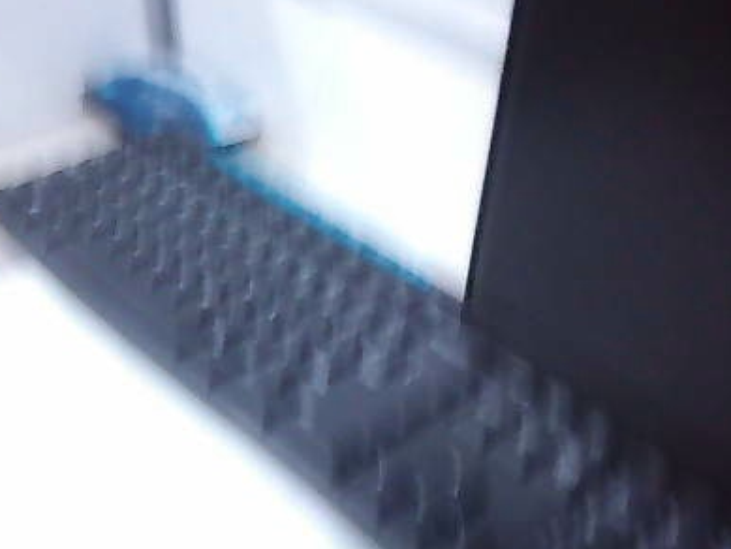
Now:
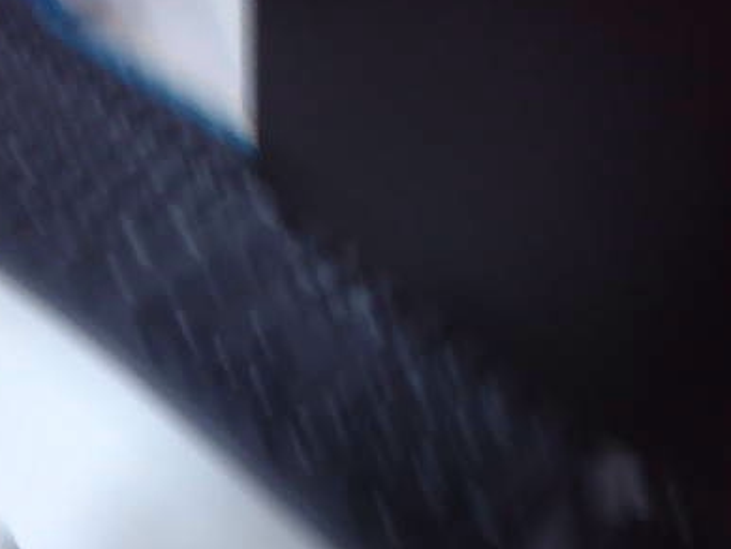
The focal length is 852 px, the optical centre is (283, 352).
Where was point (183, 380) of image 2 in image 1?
[379, 517]
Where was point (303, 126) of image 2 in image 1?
[527, 269]
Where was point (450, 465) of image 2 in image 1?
out of view
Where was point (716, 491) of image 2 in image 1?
out of view
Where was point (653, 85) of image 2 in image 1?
out of view
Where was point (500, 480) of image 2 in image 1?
out of view
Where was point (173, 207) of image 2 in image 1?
[357, 337]
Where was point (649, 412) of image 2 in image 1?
out of view
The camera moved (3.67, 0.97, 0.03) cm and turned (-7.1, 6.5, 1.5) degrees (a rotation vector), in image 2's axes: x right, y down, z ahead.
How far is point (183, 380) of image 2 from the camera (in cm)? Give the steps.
Match in image 1: (379, 517)
Lens distortion: small
Corrected for the turn = (379, 517) rotated by (7.1, -6.5, -1.5) degrees = (284, 407)
Shift in x = 284 − 183 = 101 px
Pixels from centre = 284 − 283 = 1 px
Depth = (focal length × move right − pixels from centre × move ahead) / shift = (852 × 3.67 − 1 × 0.03) / 101 = (3126.84 − 0.03) / 101 = 3126.81 / 101 = 31.0 cm
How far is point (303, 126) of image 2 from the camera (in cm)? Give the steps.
Match in image 1: (527, 269)
Lens distortion: small
Corrected for the turn = (527, 269) rotated by (7.1, -6.5, -1.5) degrees = (425, 159)
Shift in x = 425 − 303 = 122 px
Pixels from centre = 425 − 283 = 142 px
Depth = (focal length × move right − pixels from centre × move ahead) / shift = (852 × 3.67 − 142 × 0.03) / 122 = (3126.84 − 4.26) / 122 = 3122.58 / 122 = 25.6 cm
